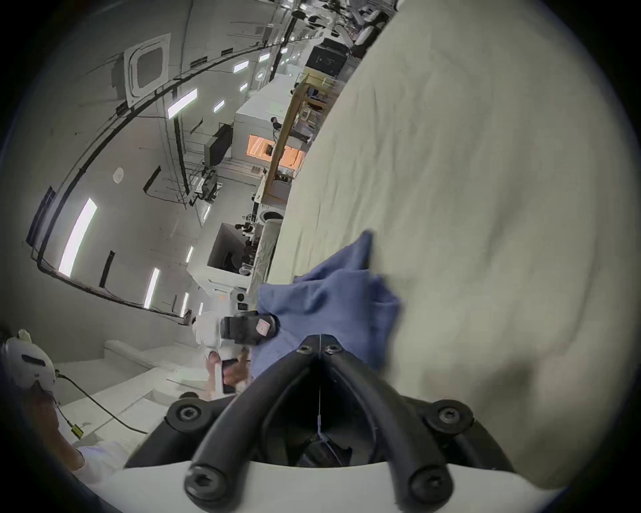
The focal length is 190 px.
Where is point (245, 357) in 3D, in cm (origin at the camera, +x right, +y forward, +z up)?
(-16.3, 35.1, -21.8)

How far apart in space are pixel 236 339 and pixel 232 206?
801.5cm

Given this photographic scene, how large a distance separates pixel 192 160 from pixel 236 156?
6.507 ft

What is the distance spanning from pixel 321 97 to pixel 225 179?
5.275m

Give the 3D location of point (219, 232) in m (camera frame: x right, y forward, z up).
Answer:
(-3.948, 6.702, 0.920)

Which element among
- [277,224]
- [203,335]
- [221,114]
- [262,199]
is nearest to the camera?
[203,335]

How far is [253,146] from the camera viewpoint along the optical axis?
21.870 ft

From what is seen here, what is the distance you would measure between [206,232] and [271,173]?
580.6 cm

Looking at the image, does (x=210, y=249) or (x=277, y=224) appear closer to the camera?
(x=277, y=224)

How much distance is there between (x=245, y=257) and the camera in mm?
7116

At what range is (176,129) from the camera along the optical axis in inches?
121.09

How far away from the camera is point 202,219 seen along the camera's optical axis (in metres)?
6.805

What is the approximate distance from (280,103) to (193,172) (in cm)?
444.5

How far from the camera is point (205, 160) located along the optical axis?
5495mm

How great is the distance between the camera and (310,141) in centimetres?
586.4

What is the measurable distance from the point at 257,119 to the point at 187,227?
4.901 meters

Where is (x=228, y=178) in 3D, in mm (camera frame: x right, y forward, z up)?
(-4095, 7319, 3439)

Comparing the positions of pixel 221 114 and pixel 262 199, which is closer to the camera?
pixel 262 199

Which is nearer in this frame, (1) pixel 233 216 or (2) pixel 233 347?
(2) pixel 233 347

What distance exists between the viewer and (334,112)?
639mm

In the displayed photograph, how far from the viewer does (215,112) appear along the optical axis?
570.5 centimetres

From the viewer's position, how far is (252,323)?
0.302m

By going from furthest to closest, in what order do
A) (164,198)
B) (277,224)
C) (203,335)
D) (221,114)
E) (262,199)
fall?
1. (221,114)
2. (164,198)
3. (262,199)
4. (277,224)
5. (203,335)
